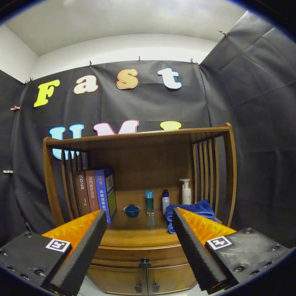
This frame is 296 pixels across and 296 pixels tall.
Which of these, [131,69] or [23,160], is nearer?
[23,160]

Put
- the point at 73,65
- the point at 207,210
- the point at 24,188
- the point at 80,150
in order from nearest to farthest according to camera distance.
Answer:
the point at 207,210, the point at 80,150, the point at 24,188, the point at 73,65

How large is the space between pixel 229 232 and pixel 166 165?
2.024 feet

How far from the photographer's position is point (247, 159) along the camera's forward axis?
817 mm

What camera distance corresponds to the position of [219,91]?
1129 millimetres

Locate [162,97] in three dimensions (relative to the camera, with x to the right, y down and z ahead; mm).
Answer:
(129, -513, 1189)

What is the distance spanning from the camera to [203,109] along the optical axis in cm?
119.9

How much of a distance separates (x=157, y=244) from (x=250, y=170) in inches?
32.06

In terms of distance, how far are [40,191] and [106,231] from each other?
2.920 ft

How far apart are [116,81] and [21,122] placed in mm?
1024

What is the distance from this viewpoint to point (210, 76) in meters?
1.219

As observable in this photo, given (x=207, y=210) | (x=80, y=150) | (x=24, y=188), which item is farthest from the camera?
(x=24, y=188)

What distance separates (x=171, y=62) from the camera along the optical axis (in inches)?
52.43

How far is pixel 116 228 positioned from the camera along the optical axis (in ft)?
1.497

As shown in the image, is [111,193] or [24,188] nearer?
[111,193]

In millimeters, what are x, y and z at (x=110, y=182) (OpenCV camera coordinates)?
(-168, 176, 602)

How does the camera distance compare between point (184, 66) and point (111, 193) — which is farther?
point (184, 66)

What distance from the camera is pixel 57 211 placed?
1.068 feet

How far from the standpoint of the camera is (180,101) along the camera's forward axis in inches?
47.22

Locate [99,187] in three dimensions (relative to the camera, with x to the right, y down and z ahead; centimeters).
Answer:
(-18.7, 17.8, 51.5)

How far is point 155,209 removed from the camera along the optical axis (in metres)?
0.648

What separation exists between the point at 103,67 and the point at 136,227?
1564 mm

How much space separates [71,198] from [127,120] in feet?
2.693
